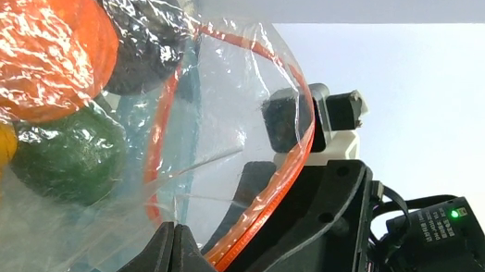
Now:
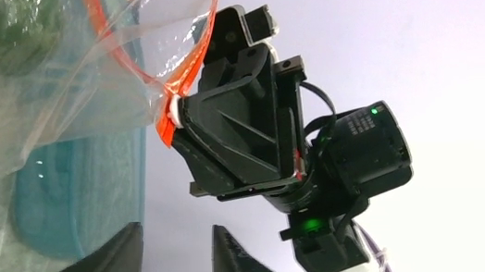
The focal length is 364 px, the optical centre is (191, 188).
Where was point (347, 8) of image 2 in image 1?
[406, 68]
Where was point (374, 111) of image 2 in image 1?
moved
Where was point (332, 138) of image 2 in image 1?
moved
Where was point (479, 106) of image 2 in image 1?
out of view
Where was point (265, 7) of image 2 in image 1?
moved
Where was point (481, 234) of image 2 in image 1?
out of view
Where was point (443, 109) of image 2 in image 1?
out of view
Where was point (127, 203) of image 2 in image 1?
hidden
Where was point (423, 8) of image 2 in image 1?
out of view
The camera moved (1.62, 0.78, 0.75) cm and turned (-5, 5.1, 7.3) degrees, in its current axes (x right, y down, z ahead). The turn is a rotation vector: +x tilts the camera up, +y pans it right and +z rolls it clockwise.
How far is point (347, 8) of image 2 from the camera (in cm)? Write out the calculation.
In image 1: (406, 68)
Lens distortion: small
With the camera's turn undone = (406, 68) rotated by (5, -5.1, -7.3) degrees = (353, 14)
Shift in x = 353 - 347 = 6 px, too small to triangulate
Depth by eye ≈ 79.5 cm
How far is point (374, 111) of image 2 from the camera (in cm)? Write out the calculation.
In image 1: it moved, so can't triangulate
Depth by eye ≈ 28.1 cm
